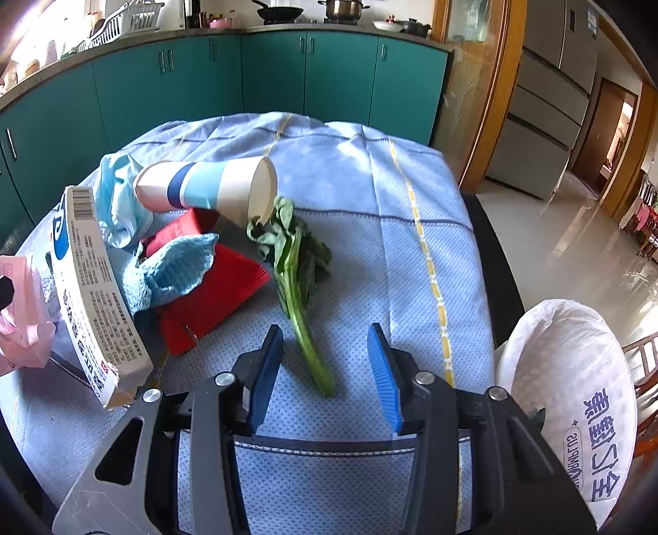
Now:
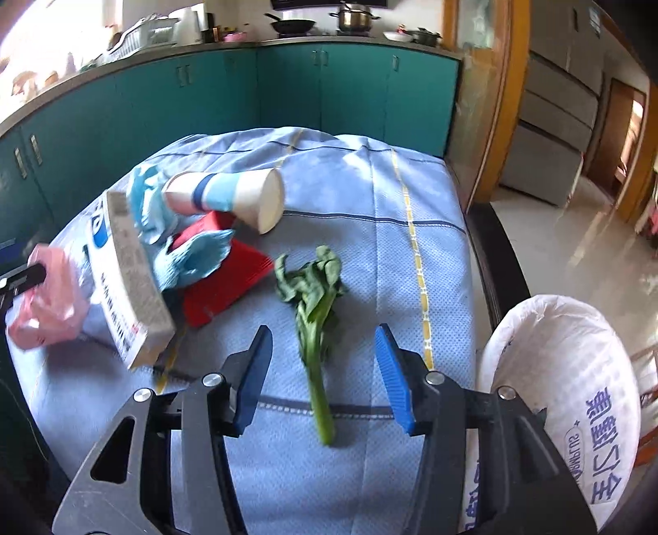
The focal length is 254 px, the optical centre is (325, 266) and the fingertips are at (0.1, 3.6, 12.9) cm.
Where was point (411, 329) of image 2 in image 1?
[430, 348]
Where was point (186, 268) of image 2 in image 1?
[160, 285]
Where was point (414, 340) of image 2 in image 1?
[434, 361]
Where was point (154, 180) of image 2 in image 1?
[125, 171]
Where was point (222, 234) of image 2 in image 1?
[204, 240]
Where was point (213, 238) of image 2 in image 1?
[193, 245]
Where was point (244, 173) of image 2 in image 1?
[230, 162]
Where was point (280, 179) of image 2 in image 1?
[272, 169]
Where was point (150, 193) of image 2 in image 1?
[119, 187]
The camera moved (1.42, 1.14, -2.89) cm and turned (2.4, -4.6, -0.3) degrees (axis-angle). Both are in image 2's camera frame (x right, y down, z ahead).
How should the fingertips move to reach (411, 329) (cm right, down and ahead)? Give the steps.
In image 1: (430, 348)
Lens distortion: too large to triangulate
Depth by eye: about 14.9 cm
Right of the camera: about 5.4 cm
Down from the camera: about 3.9 cm
From the fingertips = (right, down, depth) - fingertips = (5.4, 3.9, 14.9) - (0.1, 3.6, 12.9) = (5.3, 0.3, 2.0) cm
Between the fingers? no
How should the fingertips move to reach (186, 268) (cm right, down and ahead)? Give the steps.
In image 1: (160, 285)
Lens distortion: noticeable, but triangulation still works here
Corrected for the turn = (160, 285) rotated by (-2.4, 4.6, 0.3) degrees = (187, 294)
Parallax in y = 294 - 268 = 26 px
Pixels from centre = 294 - 266 = 28 px
Depth = (focal length * move down - pixels from centre * move ahead) / parallax = (254 * 1.14 - 28 * (-2.89)) / 26 = (289.56 - (-80.92)) / 26 = 370.48 / 26 = 14.2 cm
Right of the camera: about -8.7 cm
Down from the camera: about 0.1 cm
From the fingertips = (right, down, depth) - fingertips = (-8.7, 0.1, 14.2) - (0.1, 3.6, 12.9) = (-8.8, -3.5, 1.3) cm
Between the fingers? no
